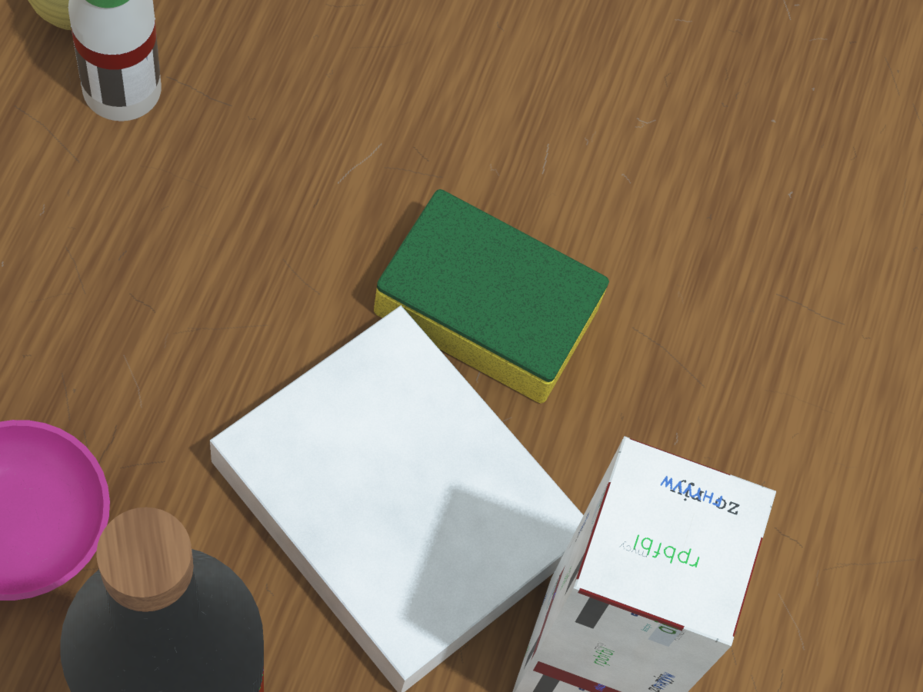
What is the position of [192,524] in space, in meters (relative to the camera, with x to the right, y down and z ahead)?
(-0.133, 0.089, 0.894)

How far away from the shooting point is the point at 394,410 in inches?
35.20

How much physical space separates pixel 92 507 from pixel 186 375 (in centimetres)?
8.7

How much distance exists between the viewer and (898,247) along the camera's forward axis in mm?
998

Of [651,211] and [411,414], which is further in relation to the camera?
[651,211]

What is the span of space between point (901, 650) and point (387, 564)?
0.264m

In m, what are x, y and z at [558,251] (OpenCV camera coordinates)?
(0.050, -0.049, 0.935)

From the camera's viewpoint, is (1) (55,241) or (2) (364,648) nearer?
(2) (364,648)

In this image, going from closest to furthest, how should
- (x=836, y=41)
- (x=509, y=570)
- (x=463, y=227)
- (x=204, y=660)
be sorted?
(x=204, y=660) → (x=509, y=570) → (x=463, y=227) → (x=836, y=41)

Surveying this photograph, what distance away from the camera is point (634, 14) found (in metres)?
1.042

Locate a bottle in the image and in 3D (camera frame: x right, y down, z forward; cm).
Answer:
(161, 616), at (-9.9, 8.9, 59.7)

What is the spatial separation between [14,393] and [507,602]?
0.270 m

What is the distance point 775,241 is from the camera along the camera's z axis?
0.992m

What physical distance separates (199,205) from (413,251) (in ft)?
0.408

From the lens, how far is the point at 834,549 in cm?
92.3

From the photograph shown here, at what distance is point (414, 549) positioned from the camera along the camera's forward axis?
0.866 meters

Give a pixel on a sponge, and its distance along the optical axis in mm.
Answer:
(491, 294), 921 mm

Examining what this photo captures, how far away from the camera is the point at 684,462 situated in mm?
715

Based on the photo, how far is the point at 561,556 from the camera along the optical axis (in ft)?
2.871
